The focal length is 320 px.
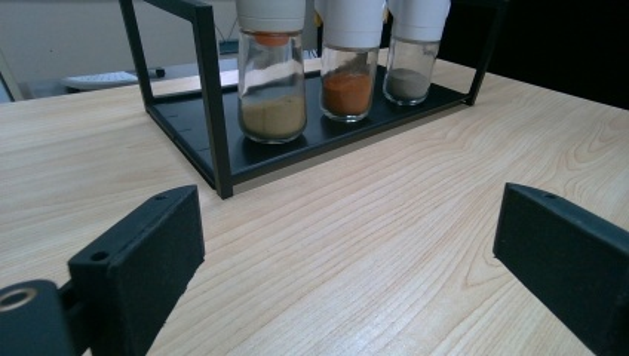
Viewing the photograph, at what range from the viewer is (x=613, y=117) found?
0.51m

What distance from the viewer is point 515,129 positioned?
1.445 ft

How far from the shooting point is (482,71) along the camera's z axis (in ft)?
1.56

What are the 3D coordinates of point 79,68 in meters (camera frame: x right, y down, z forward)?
(-0.954, -0.445, 1.296)

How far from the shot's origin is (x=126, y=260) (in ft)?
0.21

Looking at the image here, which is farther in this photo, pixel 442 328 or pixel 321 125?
pixel 321 125

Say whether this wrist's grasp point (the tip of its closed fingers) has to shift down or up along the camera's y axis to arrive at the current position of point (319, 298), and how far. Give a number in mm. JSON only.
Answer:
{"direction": "down", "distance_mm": 66}

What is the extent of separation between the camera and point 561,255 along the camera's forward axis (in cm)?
7.6

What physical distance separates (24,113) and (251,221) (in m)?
0.35

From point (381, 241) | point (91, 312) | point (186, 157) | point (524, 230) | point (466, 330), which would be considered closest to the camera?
point (91, 312)

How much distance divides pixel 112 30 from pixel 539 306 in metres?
1.62

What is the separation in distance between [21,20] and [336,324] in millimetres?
1552

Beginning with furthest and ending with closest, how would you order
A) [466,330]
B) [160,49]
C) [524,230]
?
1. [160,49]
2. [466,330]
3. [524,230]

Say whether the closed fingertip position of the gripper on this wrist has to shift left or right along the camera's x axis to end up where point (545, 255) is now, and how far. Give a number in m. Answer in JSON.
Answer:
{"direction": "right", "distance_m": 0.049}

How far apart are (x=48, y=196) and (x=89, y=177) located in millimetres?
35

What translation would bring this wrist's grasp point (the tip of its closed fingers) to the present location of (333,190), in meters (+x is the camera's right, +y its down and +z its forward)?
(0.007, 0.003, 0.180)

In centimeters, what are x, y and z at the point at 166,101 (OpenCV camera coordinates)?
(-18.9, -9.8, 41.0)

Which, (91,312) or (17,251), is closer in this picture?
(91,312)

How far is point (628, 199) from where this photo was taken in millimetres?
313

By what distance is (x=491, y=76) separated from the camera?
0.68 meters

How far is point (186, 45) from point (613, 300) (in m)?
1.73

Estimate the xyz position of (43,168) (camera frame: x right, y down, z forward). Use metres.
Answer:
(-0.249, -0.009, 0.294)

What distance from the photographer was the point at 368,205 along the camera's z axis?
278 mm

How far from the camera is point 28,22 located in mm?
1146

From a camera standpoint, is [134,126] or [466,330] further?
[134,126]

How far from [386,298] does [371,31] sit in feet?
0.89

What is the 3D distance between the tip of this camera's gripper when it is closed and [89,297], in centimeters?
7.6
